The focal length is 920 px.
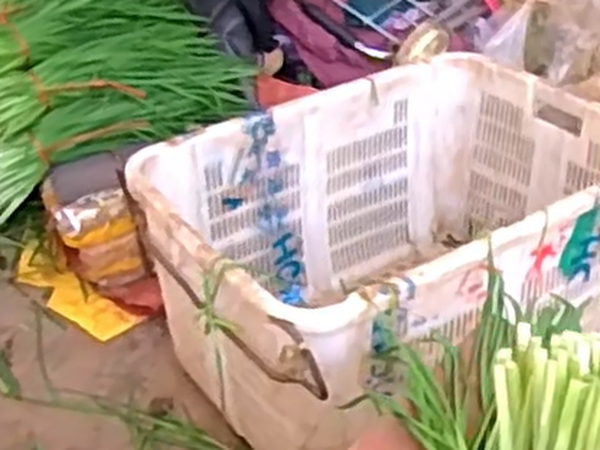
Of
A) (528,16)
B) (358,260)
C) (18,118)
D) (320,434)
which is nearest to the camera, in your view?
(320,434)

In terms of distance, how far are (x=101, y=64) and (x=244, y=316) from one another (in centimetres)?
65.4

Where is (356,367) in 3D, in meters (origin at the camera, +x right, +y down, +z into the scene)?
(0.067, 0.166, 1.085)

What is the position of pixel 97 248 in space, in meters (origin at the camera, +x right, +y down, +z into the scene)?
(-0.336, 0.039, 1.529)

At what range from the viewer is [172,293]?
1.376 metres

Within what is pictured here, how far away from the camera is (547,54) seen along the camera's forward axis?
1.811 metres

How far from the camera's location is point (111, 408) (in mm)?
1373

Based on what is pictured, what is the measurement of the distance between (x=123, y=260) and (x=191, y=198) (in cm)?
24.7

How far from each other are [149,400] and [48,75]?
1.807ft

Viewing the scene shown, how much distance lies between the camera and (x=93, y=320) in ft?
4.945

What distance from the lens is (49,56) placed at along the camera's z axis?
1517 mm

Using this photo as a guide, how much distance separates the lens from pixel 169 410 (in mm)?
1377

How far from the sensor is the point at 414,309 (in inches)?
42.95

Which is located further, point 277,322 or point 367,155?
point 367,155

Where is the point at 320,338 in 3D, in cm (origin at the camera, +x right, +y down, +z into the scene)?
(2.3, 12.3, 100.5)

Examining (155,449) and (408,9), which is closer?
(155,449)

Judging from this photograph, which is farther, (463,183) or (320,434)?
(463,183)

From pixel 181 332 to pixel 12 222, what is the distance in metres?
0.439

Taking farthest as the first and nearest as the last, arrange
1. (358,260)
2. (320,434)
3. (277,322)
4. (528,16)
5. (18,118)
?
(528,16) > (358,260) > (18,118) > (320,434) > (277,322)

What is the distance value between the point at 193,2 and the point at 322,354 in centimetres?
93.7

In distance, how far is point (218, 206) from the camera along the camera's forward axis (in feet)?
4.659

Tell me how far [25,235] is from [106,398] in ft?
1.310

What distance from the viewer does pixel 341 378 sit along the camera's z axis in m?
1.071
